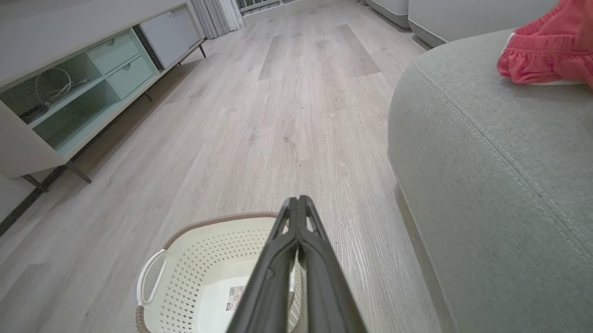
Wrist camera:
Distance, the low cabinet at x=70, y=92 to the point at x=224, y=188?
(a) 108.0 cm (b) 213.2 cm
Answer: a
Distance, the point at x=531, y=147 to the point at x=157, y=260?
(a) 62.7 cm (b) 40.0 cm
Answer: a
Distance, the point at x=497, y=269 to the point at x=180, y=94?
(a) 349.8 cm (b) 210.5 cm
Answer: b
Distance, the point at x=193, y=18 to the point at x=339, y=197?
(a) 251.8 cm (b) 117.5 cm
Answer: a
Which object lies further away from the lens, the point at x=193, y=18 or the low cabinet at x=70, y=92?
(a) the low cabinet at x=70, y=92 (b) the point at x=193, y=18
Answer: b
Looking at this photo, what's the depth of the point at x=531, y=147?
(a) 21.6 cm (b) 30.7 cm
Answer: a
